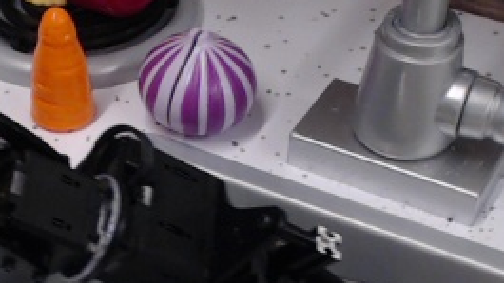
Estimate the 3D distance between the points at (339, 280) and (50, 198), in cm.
12.2
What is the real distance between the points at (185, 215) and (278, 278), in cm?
4.0
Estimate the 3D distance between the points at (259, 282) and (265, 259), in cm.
0.9
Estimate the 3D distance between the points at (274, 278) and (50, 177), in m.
0.089
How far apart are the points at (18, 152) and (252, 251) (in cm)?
8.6
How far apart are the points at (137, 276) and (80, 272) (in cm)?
2.5
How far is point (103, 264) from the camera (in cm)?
39.4
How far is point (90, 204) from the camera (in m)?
0.398
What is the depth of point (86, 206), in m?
0.396
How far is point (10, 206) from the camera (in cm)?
37.9
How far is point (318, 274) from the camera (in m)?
0.441
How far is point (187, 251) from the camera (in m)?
0.412
